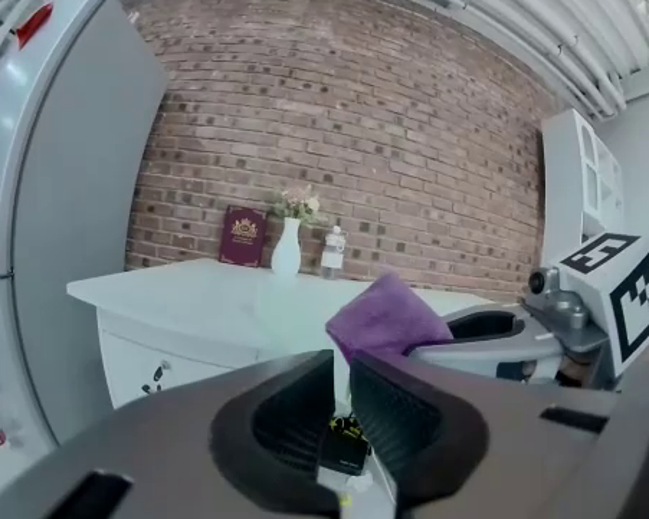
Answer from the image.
The estimated depth of the point at (468,325) from the camera is 165 mm.
The cloth at (386,318) appears at a camera distance of 147 mm.
Along the camera's viewing axis, the point at (497,161) is 927 mm out.
The distance separating the point at (497,161) and the cloth at (386,318) is roughly 1333 mm.
